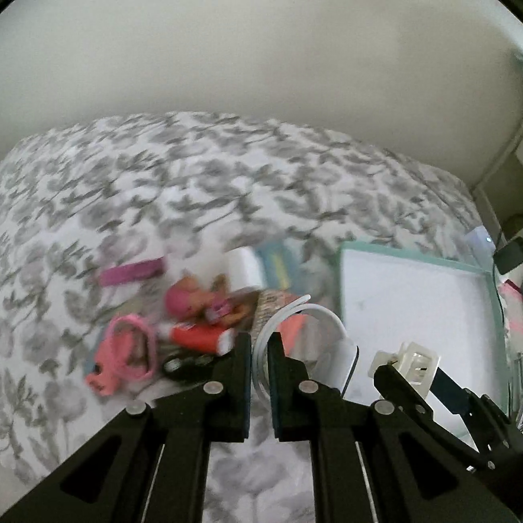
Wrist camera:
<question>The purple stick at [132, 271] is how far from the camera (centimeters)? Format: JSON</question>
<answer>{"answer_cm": 24.7}</answer>
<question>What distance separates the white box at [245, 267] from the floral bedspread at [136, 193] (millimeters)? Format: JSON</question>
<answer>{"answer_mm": 208}</answer>
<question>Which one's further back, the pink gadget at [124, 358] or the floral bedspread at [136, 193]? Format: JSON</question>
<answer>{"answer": "floral bedspread"}</answer>
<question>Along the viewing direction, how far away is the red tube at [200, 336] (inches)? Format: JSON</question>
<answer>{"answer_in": 7.9}</answer>
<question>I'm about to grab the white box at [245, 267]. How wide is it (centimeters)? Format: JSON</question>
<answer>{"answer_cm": 3.8}</answer>
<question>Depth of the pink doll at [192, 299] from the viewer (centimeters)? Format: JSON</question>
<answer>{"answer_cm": 21.5}</answer>
